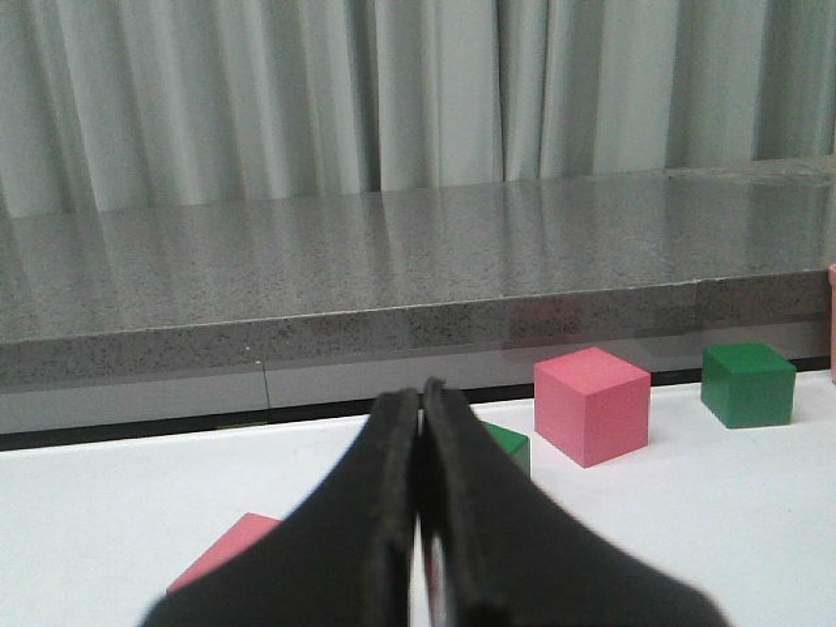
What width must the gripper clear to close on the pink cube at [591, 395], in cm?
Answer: around 8.2 cm
